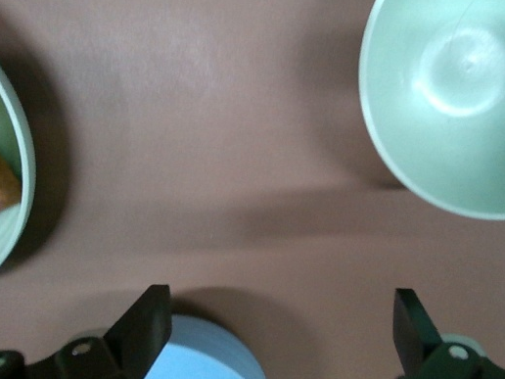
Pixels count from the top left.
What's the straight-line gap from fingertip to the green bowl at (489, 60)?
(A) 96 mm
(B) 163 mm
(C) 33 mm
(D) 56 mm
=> (B)
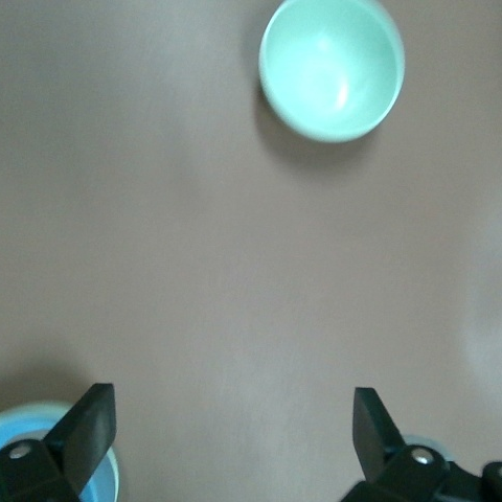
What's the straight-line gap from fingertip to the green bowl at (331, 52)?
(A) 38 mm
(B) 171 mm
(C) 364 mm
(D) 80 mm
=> (C)
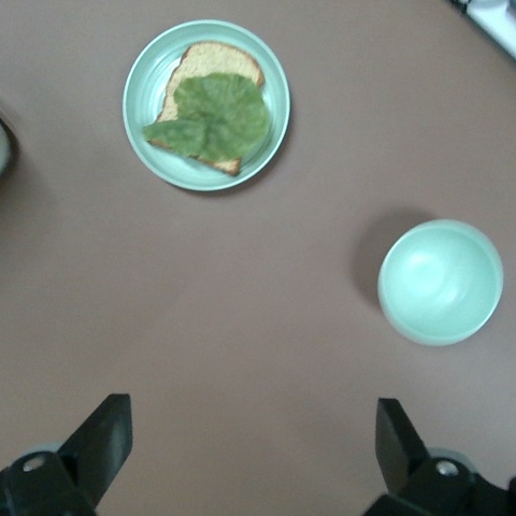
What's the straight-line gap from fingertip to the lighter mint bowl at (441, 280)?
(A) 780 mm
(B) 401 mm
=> (B)
